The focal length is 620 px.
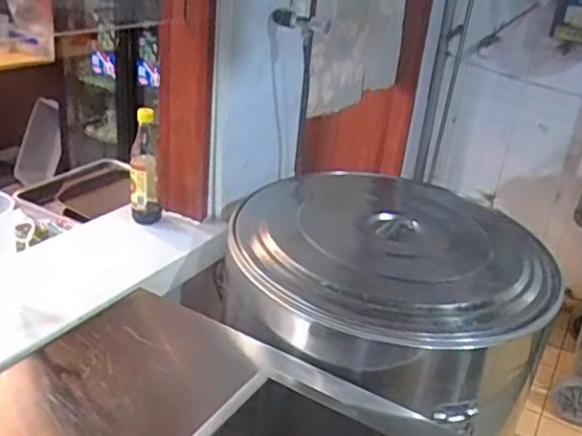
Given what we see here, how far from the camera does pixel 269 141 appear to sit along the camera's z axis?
1498 millimetres

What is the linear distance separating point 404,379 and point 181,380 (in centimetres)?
36.1

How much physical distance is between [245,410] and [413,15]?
131.6 cm

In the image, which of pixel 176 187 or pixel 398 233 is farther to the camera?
pixel 176 187

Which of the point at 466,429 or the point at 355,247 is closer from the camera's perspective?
the point at 466,429

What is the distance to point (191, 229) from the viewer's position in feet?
4.557

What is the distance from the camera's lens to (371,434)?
2.932 ft

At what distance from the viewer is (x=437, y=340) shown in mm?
987

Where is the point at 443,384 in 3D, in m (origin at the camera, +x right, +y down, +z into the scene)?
(0.253, 0.277, 1.016)

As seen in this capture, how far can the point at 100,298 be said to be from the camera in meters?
1.338

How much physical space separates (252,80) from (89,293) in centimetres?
57.8

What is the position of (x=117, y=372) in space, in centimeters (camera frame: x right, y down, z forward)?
(-26.2, 23.4, 95.5)

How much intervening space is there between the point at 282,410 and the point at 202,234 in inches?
20.72

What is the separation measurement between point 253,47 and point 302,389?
30.05 inches

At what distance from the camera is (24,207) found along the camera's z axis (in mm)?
1762

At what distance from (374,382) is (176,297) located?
512 millimetres

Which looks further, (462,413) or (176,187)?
(176,187)

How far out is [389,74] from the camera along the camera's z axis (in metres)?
2.097

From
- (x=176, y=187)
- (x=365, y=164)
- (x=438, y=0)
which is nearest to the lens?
(x=176, y=187)

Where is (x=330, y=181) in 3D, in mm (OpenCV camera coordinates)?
(101, -93, 1572)

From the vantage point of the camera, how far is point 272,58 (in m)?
1.403

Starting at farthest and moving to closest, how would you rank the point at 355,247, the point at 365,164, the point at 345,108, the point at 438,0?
the point at 365,164 > the point at 345,108 > the point at 438,0 > the point at 355,247

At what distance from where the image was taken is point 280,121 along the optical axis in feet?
4.854
